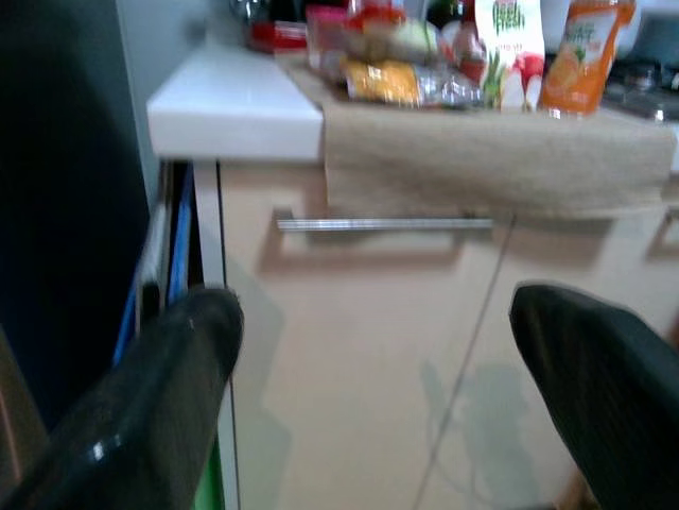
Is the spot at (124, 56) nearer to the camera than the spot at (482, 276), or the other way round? the spot at (482, 276)
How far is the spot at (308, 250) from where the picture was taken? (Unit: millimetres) 429 millimeters
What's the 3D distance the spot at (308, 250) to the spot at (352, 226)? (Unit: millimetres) 53 millimeters
